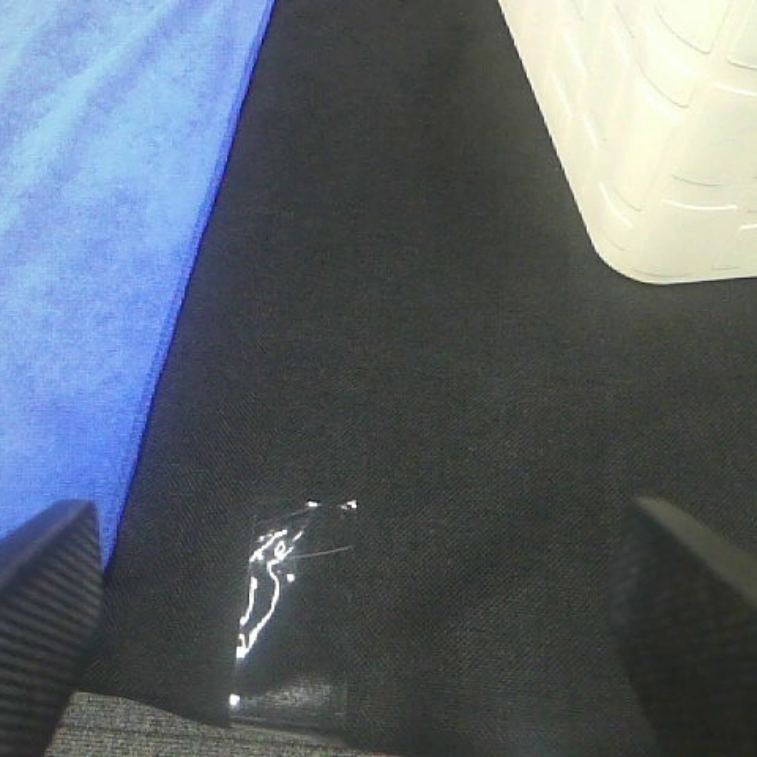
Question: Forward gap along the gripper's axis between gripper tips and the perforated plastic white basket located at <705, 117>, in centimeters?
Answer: 24.3 centimeters

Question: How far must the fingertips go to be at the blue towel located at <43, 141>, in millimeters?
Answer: 448 millimeters

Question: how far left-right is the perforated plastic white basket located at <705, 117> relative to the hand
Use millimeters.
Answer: 152 millimeters to the right

